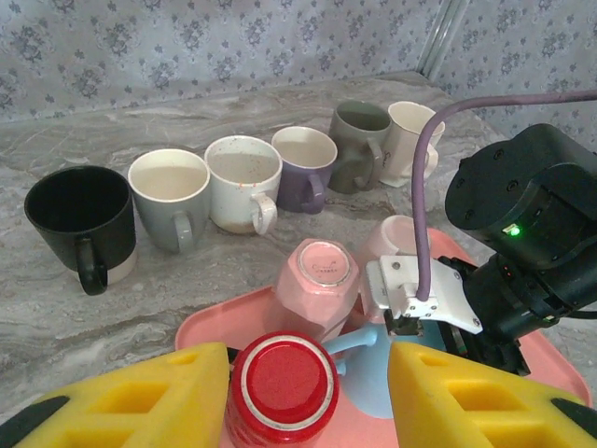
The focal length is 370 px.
<question>Planning a pinch grasp: is the black mug at <79, 207> narrower than the 2 inches finger gap?
(1) Yes
(2) No</question>
<answer>(2) No</answer>
<question>Is it the handle at <91, 270> or the black mug at <79, 207> that's closer to the camera?
(1) the handle
(2) the black mug</question>
<answer>(1) the handle</answer>
<question>Report the depth value at the light blue mug at <361, 368>.
(1) 45.1 inches
(2) 12.5 inches
(3) 23.8 inches
(4) 85.6 inches</question>
<answer>(2) 12.5 inches</answer>
<question>Give me the longest visible dimension of the black mug at <79, 207>.
(1) 4.8 inches
(2) 2.3 inches</question>
<answer>(1) 4.8 inches</answer>
